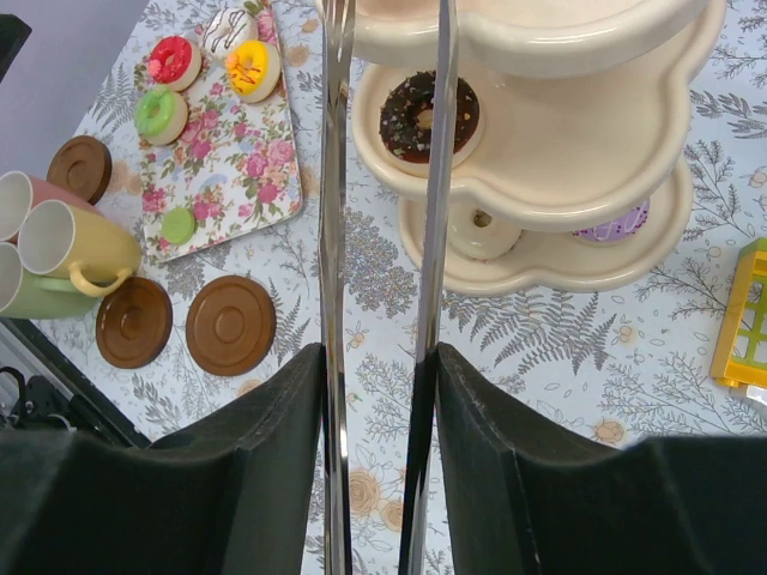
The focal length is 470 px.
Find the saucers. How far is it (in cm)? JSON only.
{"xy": [230, 324], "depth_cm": 50.8}
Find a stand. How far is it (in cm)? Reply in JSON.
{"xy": [575, 156], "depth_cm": 29.0}
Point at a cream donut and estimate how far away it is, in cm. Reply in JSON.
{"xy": [479, 228], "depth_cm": 41.1}
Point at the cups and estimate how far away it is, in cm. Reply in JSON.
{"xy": [72, 246], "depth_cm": 47.7}
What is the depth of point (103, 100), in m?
0.653
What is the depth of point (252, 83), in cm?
52.1
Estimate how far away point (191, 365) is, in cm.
52.7
